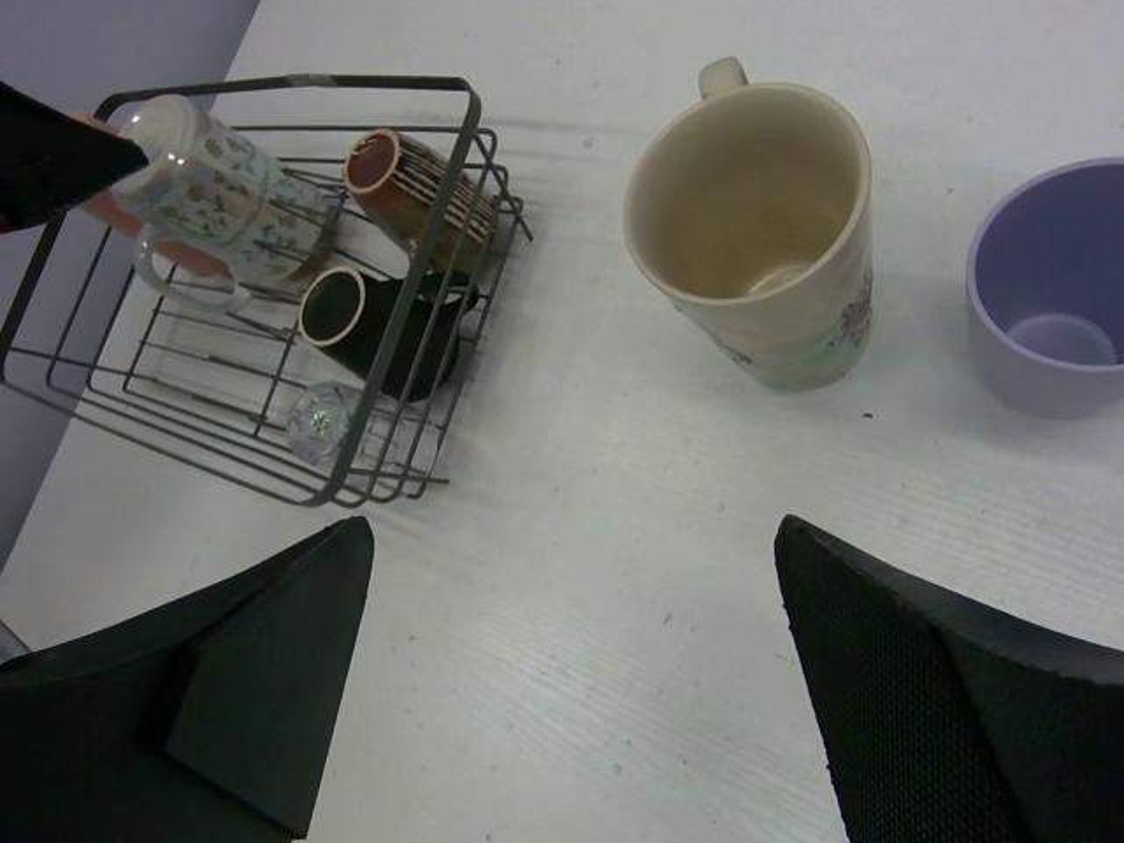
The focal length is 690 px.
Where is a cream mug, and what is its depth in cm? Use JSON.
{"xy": [747, 201], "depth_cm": 31.6}
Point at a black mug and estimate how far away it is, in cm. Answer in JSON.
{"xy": [345, 306], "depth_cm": 38.5}
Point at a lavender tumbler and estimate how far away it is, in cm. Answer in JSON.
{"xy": [1047, 250], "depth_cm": 27.5}
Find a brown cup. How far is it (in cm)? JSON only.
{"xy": [392, 174], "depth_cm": 38.1}
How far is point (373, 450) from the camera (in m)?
0.459
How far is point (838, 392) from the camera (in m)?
0.352
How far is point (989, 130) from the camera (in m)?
0.350
